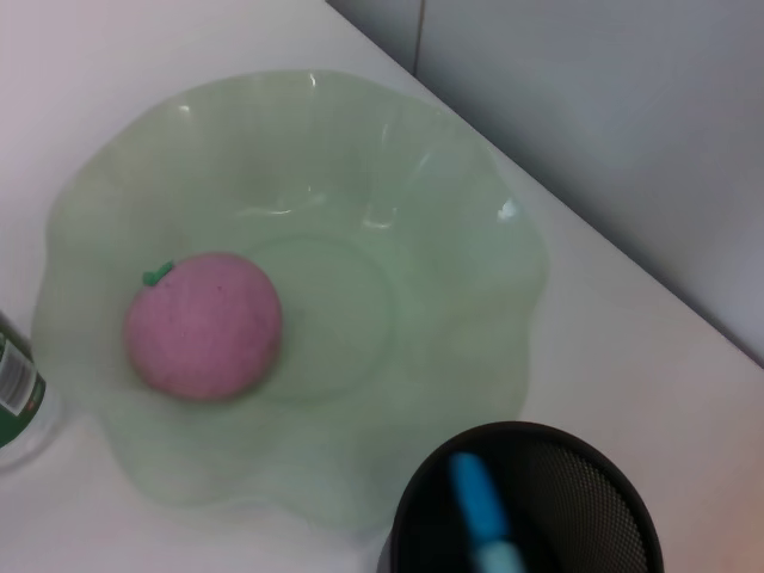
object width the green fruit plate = 8.5 inches
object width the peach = 2.6 inches
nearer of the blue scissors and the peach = the blue scissors
